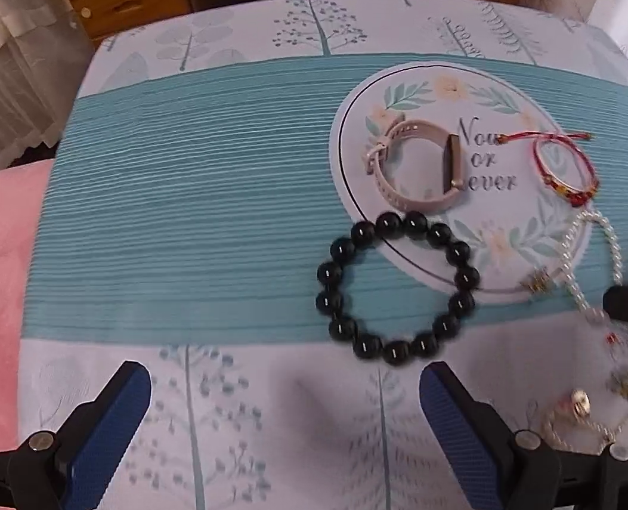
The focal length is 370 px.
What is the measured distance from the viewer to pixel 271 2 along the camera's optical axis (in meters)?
0.32

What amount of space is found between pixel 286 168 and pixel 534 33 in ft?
1.11

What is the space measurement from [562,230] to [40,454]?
28.9cm

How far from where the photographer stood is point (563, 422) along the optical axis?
6.51 inches

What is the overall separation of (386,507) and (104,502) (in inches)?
6.47

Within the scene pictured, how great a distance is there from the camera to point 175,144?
0.25 meters

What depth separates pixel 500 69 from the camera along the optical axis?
0.899 feet

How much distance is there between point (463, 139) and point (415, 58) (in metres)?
0.10

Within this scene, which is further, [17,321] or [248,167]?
[17,321]

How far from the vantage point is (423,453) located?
0.17 metres

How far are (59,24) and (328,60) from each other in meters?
0.98

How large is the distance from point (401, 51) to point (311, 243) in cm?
20.2

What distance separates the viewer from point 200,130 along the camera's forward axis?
0.831 ft

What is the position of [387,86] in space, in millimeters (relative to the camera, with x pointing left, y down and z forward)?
(-60, -133, 264)

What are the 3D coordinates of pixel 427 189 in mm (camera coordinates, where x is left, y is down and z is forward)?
(-74, -42, 227)

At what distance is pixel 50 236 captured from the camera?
22.5 centimetres

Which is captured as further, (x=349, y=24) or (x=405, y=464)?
(x=349, y=24)

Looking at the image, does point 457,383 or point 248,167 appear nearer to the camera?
point 457,383

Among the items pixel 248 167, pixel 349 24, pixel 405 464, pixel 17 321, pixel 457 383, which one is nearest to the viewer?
pixel 457 383

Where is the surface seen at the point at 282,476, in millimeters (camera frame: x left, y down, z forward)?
(14, 116, 166)

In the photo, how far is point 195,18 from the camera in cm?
32.0

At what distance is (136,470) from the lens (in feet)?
0.54

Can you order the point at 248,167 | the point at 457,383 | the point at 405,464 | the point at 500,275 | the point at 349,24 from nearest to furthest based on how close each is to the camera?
the point at 457,383 → the point at 405,464 → the point at 500,275 → the point at 248,167 → the point at 349,24
